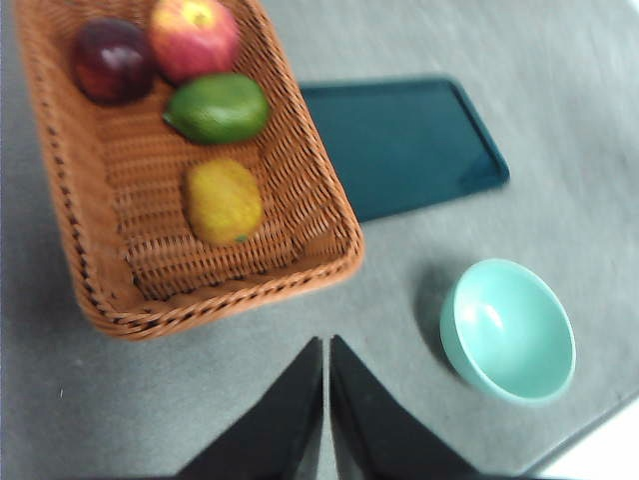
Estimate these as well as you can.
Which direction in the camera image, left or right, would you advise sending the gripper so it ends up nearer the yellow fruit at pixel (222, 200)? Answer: Left.
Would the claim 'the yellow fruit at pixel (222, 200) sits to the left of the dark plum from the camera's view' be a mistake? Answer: Yes.
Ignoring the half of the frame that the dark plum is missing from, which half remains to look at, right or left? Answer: Left.
